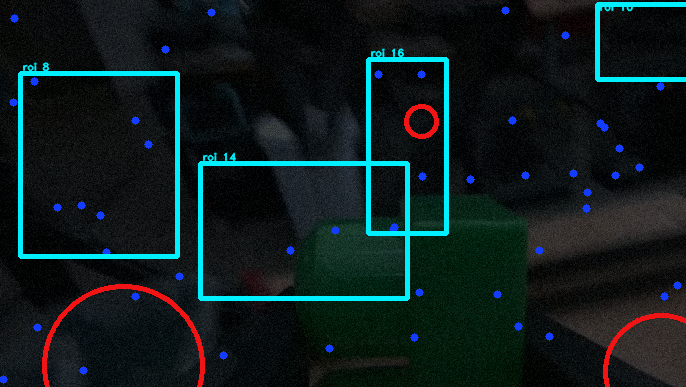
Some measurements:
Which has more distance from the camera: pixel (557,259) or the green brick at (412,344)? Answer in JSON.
{"result": "pixel (557,259)"}
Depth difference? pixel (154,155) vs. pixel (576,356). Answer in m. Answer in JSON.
{"result_m": 3.72}
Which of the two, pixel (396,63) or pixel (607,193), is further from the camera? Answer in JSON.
{"result": "pixel (607,193)"}
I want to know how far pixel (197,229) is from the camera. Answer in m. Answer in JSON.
{"result_m": 2.64}
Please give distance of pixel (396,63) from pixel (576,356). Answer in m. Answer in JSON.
{"result_m": 0.26}
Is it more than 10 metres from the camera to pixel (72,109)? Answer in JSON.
{"result": false}
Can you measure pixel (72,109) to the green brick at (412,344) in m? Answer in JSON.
{"result_m": 5.62}
